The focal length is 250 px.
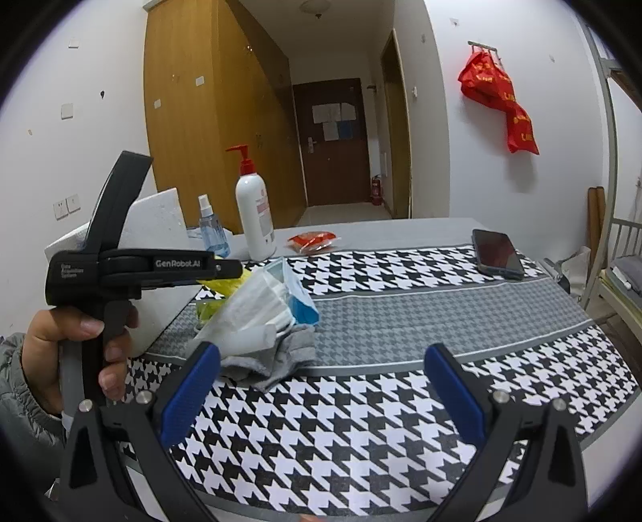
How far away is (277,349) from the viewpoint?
7.80 inches

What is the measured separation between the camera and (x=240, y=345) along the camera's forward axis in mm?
188

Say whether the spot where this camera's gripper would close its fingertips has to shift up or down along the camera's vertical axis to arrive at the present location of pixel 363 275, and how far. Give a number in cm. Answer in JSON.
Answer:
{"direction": "up", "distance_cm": 3.3}

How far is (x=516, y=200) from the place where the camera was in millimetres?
1088

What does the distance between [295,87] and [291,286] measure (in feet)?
13.115

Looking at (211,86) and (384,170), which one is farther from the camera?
(384,170)

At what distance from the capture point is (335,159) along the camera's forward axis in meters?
3.532

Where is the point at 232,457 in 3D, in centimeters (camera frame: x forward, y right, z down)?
(13.0, -6.3, 13.0)

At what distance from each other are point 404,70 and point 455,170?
109.3cm

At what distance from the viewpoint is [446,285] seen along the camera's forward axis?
28.5 cm

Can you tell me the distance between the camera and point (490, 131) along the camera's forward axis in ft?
3.061

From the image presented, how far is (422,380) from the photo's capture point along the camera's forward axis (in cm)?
17.4

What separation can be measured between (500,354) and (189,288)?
39.1 centimetres

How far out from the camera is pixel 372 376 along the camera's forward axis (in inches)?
7.35

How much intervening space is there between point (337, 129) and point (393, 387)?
3871 mm

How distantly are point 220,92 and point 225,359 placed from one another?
1.622 metres

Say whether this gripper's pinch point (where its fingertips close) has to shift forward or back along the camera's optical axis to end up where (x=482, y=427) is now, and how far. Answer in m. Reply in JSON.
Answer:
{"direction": "back", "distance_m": 0.074}

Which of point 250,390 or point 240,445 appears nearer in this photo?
point 240,445

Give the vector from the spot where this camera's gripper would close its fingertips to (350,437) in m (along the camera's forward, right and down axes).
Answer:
(0.011, 0.019, 0.076)

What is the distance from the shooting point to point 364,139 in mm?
3330

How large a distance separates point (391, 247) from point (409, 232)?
7.9 centimetres

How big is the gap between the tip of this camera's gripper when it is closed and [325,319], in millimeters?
133

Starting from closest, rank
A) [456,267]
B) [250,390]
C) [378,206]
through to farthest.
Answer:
1. [250,390]
2. [456,267]
3. [378,206]

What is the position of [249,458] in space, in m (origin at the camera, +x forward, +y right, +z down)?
(0.129, -0.050, 0.128)

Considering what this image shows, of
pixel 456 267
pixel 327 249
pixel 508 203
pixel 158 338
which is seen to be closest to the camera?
pixel 158 338

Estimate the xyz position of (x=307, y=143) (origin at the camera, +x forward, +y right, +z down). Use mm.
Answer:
(3439, -212, -2010)
